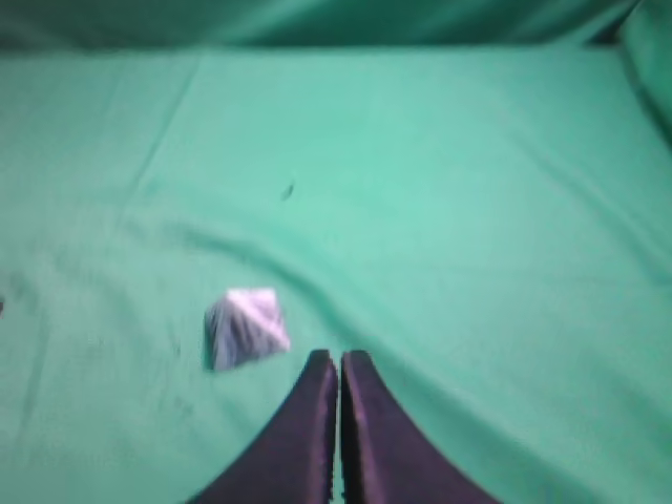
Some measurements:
estimated 3D distance, the bench at [473, 210] to the spot at [251, 139] (millimeters): 213
est. distance the spot at [438, 263] to the spot at [344, 231] (millimeters): 80
camera-to-bench at [473, 210] distance (millimeters): 430
the spot at [477, 118] compared to the spot at [337, 344], nearer: spot at [337, 344]
depth separation the spot at [563, 486] to the spot at [344, 231] (millimeters): 104
